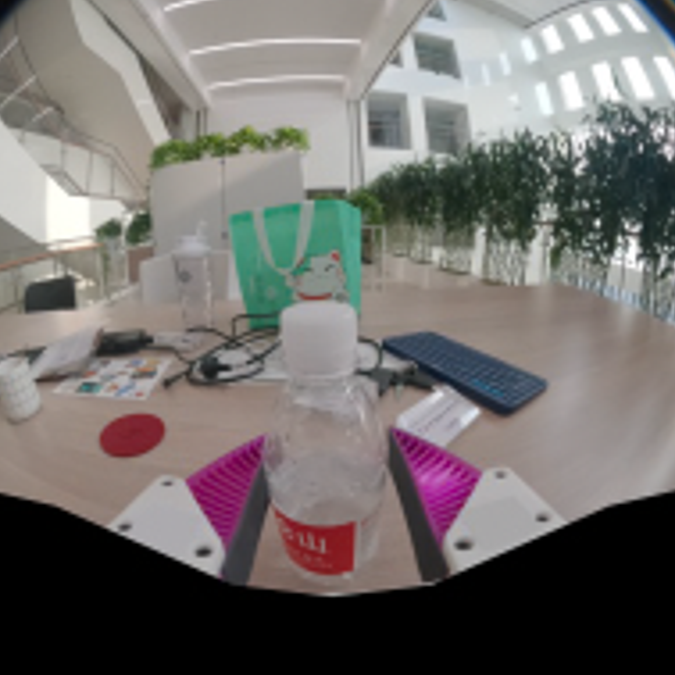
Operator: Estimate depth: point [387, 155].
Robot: Around 575.9 cm.
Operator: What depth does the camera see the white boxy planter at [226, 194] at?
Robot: Around 249.0 cm.
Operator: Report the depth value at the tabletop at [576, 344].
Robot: Around 50.3 cm.
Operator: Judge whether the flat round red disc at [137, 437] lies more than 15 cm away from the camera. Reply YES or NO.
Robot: YES.
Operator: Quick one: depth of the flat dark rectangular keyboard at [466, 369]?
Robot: Around 42.6 cm.
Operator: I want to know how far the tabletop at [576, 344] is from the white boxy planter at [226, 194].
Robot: Around 281.4 cm.
